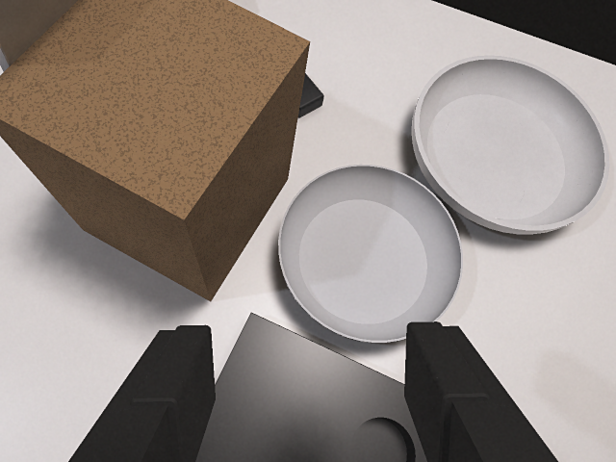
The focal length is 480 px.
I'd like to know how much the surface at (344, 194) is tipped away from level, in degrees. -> 44
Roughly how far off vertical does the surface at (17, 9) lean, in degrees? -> 13
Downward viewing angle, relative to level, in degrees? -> 68
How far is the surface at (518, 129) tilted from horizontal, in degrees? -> 0
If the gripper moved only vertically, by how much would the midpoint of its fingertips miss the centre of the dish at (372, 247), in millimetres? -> 101
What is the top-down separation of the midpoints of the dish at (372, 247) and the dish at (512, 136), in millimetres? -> 139
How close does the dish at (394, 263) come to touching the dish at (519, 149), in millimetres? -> 7
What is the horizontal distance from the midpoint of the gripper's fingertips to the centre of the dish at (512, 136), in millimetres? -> 238
